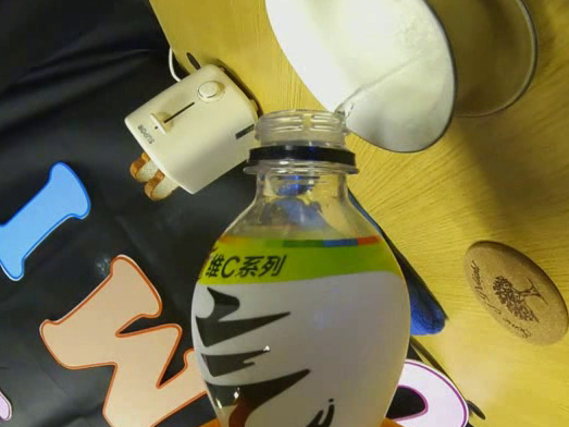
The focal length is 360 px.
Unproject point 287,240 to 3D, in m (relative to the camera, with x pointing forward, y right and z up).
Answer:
(0.077, 0.001, -0.007)

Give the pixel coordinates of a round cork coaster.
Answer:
(516, 292)

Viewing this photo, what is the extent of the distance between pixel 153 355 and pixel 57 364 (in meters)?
0.262

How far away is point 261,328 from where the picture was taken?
0.224 ft

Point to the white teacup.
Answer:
[360,49]

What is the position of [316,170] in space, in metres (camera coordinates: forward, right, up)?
(0.086, 0.008, 0.012)

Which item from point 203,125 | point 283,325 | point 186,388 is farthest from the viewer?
point 186,388

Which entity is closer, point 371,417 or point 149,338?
point 371,417

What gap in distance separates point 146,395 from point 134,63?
0.788 meters

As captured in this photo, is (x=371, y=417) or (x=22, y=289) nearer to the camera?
(x=371, y=417)

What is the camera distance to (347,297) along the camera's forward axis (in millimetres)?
70

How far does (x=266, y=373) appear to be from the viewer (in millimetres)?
66

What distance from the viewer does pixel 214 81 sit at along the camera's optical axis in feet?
1.276

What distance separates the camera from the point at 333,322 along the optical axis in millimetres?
68

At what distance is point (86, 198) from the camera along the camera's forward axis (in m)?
0.622

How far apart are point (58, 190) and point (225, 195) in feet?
1.180

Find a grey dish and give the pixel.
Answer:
[485,16]

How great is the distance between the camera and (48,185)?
612 mm

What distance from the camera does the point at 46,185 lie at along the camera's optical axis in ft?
2.006

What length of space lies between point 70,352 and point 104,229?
0.988 feet

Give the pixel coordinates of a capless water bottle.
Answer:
(300,343)
